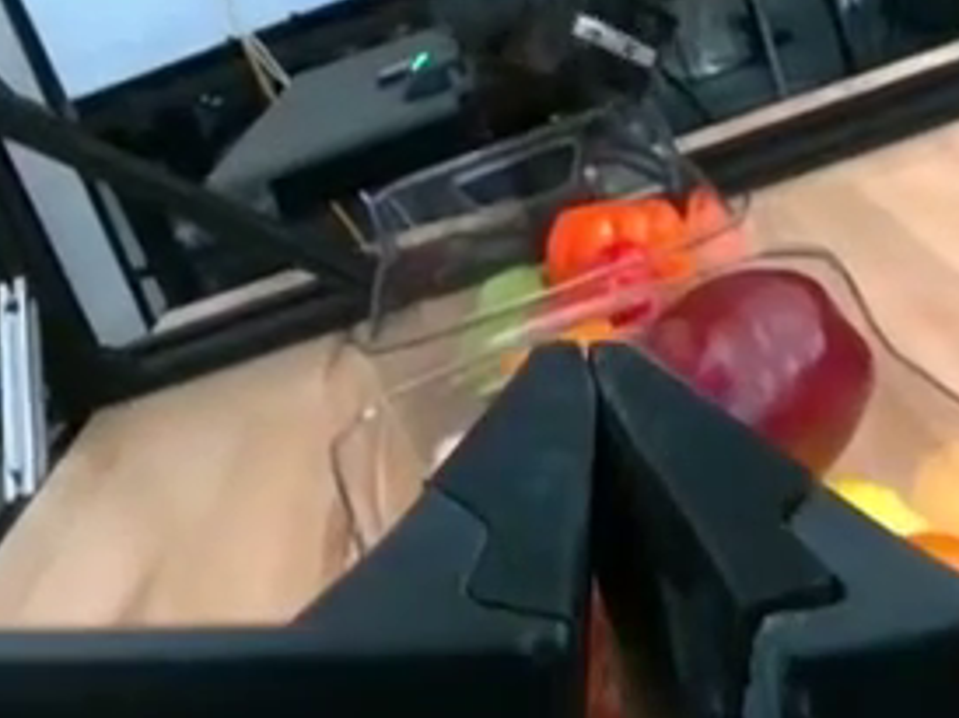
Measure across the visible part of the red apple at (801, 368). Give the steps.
Actual size ≈ 6.1 cm
Endpoints: (691, 287), (863, 413)
Size in the image = √((863 - 691)² + (413 - 287)²) = 213 px
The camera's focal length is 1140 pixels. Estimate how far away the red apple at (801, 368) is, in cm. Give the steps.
Distance = focal length · actual size / size in the image = 1140 · 6.1 / 213 = 32.6 cm
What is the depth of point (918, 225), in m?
0.62
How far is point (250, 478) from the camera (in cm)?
61.3
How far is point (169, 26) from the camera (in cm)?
278.2
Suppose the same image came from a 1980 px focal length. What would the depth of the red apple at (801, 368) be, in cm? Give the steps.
Distance = focal length · actual size / size in the image = 1980 · 6.1 / 213 = 56.7 cm
